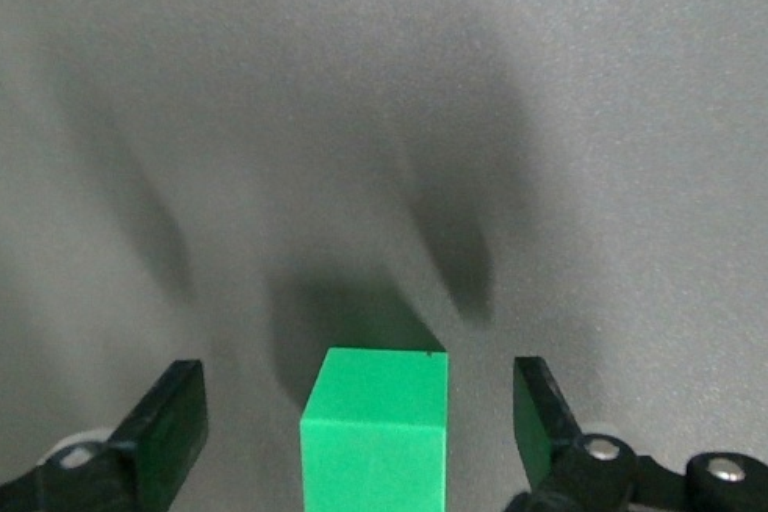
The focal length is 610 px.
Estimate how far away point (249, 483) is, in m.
0.19
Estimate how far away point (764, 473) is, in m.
0.10
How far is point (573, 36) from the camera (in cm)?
14.9
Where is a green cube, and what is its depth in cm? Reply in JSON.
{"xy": [376, 445], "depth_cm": 14.2}
